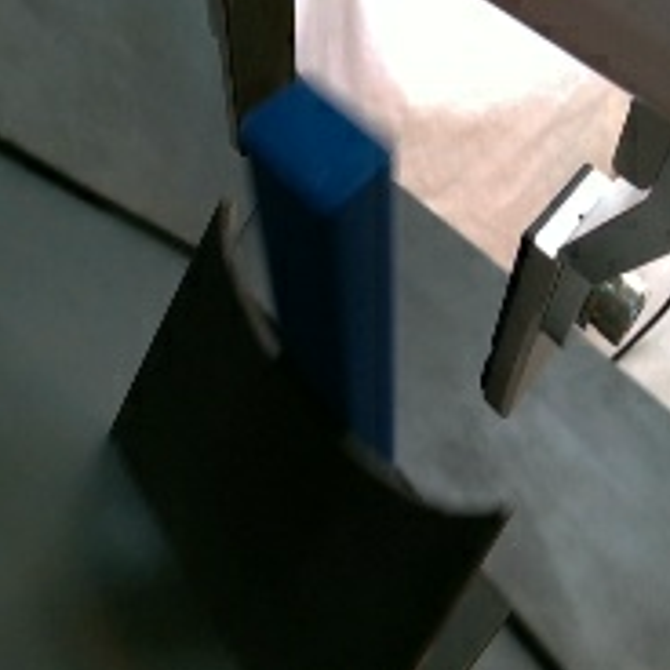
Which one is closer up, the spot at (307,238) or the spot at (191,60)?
The spot at (307,238)
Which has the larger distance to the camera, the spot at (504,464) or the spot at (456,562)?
The spot at (504,464)
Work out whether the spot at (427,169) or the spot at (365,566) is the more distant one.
The spot at (427,169)
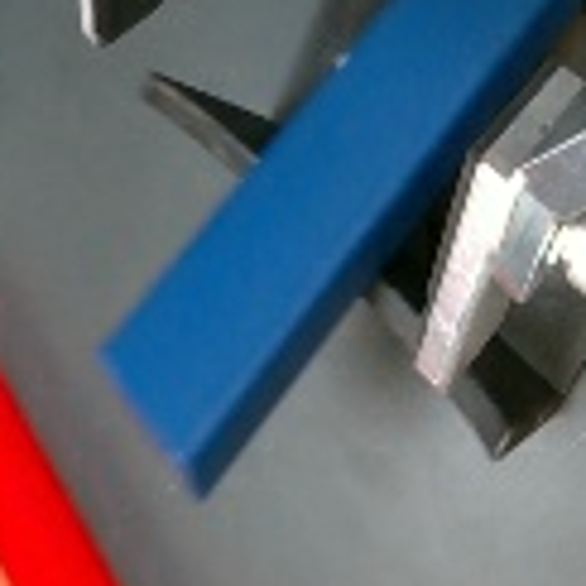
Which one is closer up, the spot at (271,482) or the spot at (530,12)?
The spot at (530,12)
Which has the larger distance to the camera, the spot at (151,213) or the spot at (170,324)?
The spot at (151,213)
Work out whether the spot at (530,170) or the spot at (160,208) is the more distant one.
The spot at (160,208)
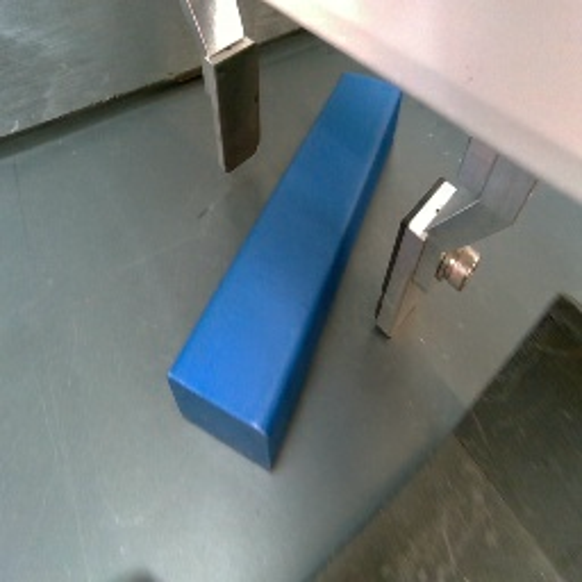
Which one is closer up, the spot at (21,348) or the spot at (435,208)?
The spot at (435,208)
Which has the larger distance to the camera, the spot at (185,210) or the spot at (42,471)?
The spot at (185,210)
